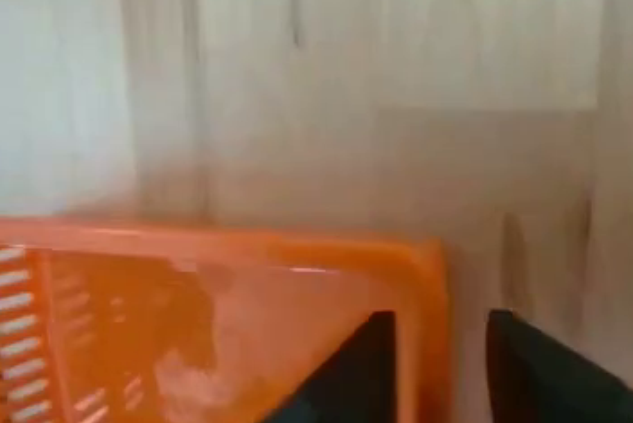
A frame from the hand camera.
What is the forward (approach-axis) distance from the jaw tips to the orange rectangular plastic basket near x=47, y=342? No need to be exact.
About 6 cm.
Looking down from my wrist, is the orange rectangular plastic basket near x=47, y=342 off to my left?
yes
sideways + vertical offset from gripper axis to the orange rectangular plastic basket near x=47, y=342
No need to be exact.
Left by 12 cm, down by 4 cm.
